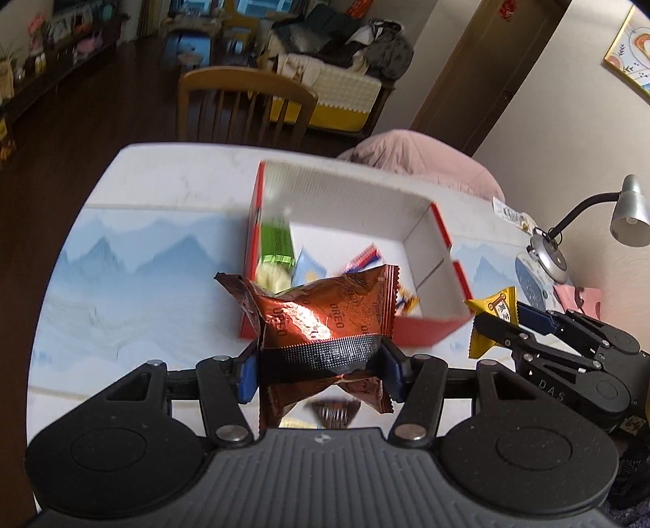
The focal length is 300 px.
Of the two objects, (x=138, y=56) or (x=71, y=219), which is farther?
(x=138, y=56)

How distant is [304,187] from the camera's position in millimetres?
432

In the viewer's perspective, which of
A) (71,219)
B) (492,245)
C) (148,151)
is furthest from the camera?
(71,219)

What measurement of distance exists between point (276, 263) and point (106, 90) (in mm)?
2859

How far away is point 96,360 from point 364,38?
2.332 m

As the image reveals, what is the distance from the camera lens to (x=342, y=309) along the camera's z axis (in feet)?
0.464

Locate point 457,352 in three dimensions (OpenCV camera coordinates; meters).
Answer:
(0.218, 0.132, 0.442)

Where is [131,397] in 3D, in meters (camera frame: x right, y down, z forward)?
(-0.059, 0.039, 0.074)

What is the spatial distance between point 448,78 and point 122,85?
9.228 feet

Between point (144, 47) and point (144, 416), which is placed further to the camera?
point (144, 47)

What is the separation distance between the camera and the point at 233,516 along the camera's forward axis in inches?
1.43

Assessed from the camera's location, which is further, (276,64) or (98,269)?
(276,64)

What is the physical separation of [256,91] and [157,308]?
0.800 meters

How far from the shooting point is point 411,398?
75mm

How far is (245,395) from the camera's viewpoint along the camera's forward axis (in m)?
0.102

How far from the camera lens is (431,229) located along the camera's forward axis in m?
0.462

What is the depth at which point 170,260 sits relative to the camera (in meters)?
0.377

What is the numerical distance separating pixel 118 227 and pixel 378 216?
411 mm

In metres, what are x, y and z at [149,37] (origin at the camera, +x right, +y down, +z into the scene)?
(-2.462, -3.330, 2.836)

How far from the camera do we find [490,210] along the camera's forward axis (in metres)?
0.782

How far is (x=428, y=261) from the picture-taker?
1.515 ft

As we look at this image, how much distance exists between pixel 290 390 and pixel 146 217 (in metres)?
0.398

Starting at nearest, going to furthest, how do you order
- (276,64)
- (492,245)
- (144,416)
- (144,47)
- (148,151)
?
(144,416) < (148,151) < (492,245) < (276,64) < (144,47)
